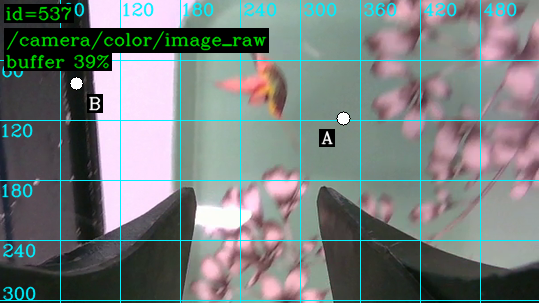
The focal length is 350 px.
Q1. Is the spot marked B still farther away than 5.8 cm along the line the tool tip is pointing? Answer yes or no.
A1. Yes.

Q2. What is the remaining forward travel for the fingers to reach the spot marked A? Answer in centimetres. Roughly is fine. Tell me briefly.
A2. Close to 9 cm.

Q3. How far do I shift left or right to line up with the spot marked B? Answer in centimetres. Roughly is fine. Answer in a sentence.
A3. That's 14 cm to the left.

